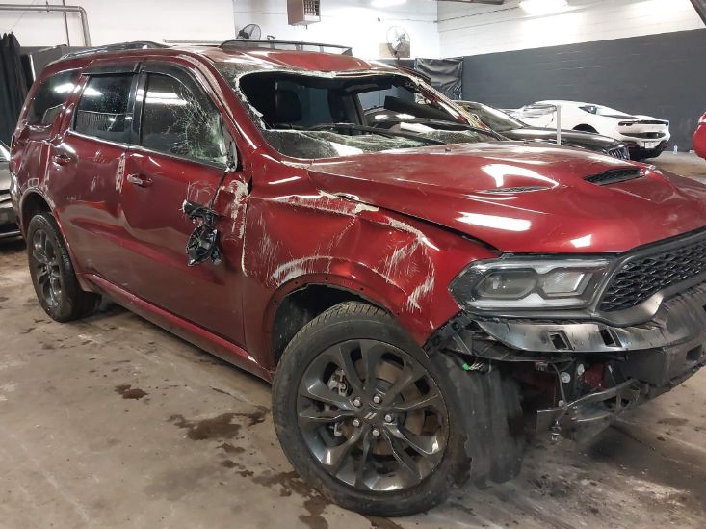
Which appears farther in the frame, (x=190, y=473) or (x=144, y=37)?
(x=144, y=37)

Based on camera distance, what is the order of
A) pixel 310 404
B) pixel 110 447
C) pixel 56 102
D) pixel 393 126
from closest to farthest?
pixel 310 404 < pixel 110 447 < pixel 393 126 < pixel 56 102

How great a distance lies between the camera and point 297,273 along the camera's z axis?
85.9 inches

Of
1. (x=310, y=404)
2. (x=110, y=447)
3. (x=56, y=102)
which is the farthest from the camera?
(x=56, y=102)

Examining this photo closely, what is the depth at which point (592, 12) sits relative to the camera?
16.0 m

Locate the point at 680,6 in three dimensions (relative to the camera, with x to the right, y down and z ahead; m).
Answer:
(7.72, -6.08, 14.11)

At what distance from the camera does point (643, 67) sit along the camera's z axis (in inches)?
594

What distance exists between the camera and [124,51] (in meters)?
3.26

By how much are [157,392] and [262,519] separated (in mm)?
1236

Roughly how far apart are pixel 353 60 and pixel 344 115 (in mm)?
301

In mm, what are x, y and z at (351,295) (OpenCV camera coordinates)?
(-7, 113, 2233)

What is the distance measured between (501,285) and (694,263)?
812 mm

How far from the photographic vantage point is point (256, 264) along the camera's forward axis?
235cm

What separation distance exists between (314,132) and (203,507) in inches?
62.6

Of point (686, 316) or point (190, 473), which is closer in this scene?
point (686, 316)

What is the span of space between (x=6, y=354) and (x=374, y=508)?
2.76 metres

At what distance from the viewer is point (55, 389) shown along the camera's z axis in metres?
3.25

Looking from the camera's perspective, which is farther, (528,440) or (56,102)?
(56,102)

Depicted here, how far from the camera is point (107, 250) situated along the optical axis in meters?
3.34

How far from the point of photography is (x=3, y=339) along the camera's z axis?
3982 mm

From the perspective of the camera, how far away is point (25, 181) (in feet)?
13.1

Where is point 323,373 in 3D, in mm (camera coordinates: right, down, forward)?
(-108, 394, 2200)

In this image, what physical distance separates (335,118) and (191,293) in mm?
1268
